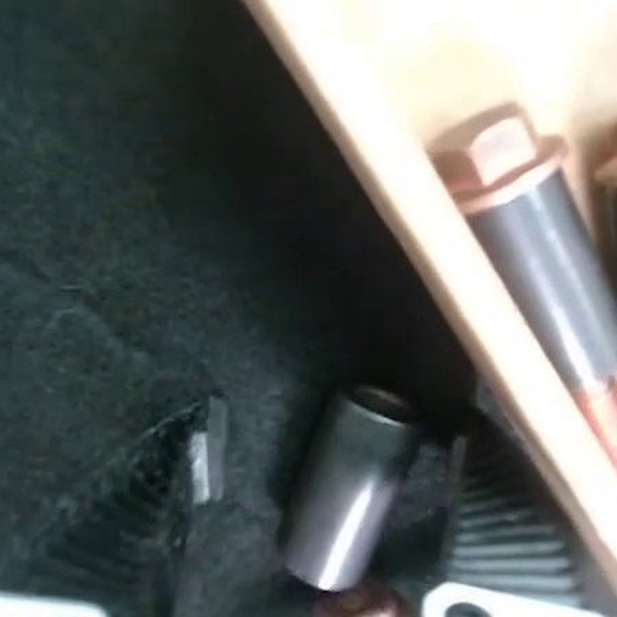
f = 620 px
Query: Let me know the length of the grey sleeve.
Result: About 37 millimeters.
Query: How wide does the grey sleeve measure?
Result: About 16 millimeters.
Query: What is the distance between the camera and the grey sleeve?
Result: About 110 millimeters.
